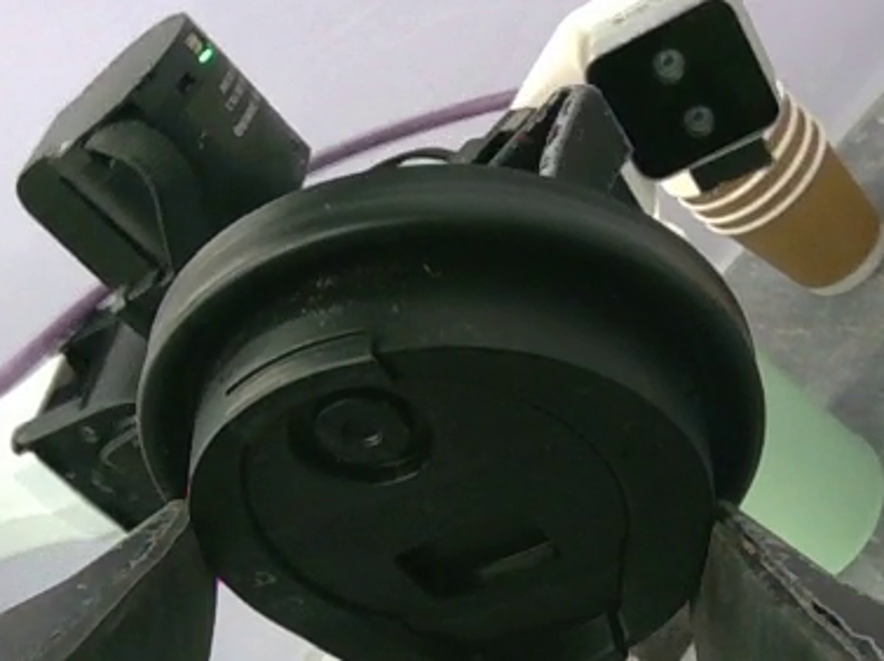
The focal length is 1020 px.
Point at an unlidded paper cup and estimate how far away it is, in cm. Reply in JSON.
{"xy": [798, 214], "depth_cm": 58.6}
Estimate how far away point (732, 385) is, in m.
0.133
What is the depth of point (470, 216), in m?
0.117
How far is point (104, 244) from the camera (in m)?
0.294
